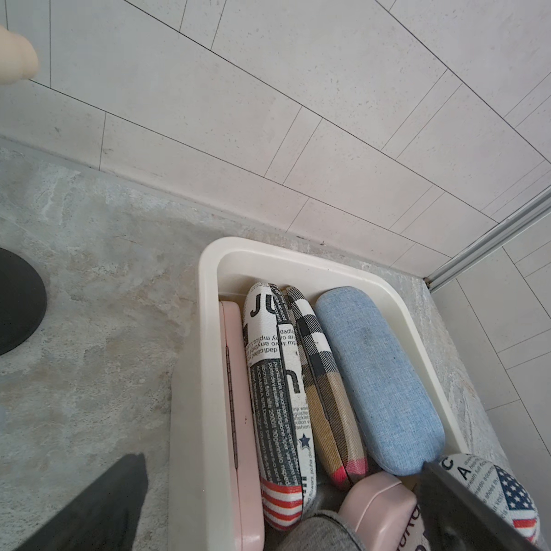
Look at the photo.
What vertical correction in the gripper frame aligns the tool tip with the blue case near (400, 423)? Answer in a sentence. In the gripper frame, the vertical correction needed to align with the blue case near (400, 423) is 12.3 cm down.
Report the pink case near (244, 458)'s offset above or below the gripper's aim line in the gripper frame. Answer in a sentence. The up/down offset of the pink case near (244, 458) from the tool axis, in gripper coordinates, is 10.0 cm down.
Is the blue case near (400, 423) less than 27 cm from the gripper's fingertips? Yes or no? Yes.
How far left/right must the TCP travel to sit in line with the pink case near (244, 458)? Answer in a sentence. Taken left-right from the claw, the pink case near (244, 458) is located 2.8 cm left.
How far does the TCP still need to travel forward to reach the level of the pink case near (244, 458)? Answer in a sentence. For the fingertips to be even with the pink case near (244, 458), the arm must advance 7.4 cm.
